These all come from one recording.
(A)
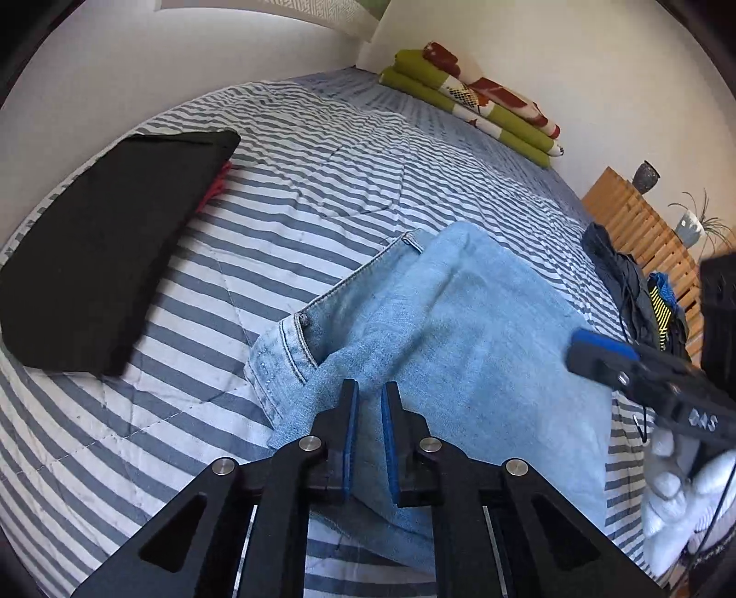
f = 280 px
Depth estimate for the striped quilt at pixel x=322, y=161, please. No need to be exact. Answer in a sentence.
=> Looking through the camera, the striped quilt at pixel x=322, y=161 is about 335 millimeters away.
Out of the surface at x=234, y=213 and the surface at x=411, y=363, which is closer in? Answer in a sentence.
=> Looking at the surface at x=234, y=213 and the surface at x=411, y=363, the camera sits closer to the surface at x=411, y=363.
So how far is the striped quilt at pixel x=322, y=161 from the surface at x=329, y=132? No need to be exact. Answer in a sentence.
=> The striped quilt at pixel x=322, y=161 and the surface at x=329, y=132 sit about 121 millimeters from each other.
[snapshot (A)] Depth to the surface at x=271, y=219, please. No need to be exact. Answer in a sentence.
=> From where the picture was taken, the surface at x=271, y=219 is about 245 millimeters away.
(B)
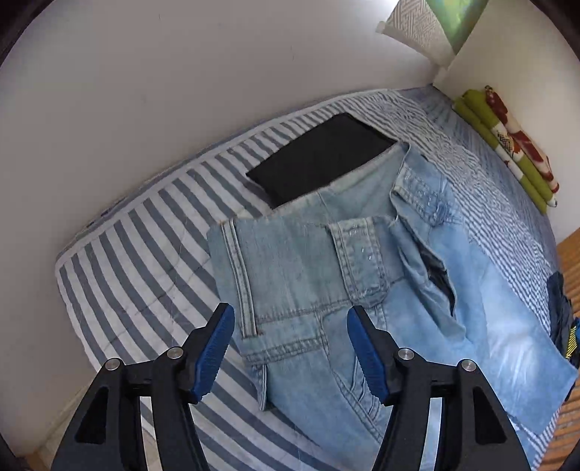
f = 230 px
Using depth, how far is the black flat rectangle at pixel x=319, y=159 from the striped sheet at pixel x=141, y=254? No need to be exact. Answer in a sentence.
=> The vector from the black flat rectangle at pixel x=319, y=159 to the striped sheet at pixel x=141, y=254 has a length of 230 millimeters.
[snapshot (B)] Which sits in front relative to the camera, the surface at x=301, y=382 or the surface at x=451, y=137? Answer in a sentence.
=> Between the surface at x=301, y=382 and the surface at x=451, y=137, the one closer to the camera is the surface at x=301, y=382.
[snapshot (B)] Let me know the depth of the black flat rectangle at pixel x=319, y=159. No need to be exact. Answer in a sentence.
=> From where the picture was taken, the black flat rectangle at pixel x=319, y=159 is about 278 millimeters away.
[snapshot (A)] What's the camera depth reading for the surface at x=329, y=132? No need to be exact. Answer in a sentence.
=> The camera is separated from the surface at x=329, y=132 by 404 millimeters.
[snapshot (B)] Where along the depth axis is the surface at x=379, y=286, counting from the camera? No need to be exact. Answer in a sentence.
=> The z-distance from the camera to the surface at x=379, y=286 is 221 millimeters.
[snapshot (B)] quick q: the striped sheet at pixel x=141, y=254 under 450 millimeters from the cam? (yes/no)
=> Yes
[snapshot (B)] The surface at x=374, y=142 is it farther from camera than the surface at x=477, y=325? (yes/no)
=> Yes
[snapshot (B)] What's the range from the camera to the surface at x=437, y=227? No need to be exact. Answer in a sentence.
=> From where the picture was taken, the surface at x=437, y=227 is about 266 millimeters away.
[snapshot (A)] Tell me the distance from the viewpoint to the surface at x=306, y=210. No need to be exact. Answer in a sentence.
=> From where the picture was taken, the surface at x=306, y=210 is about 267 millimeters away.
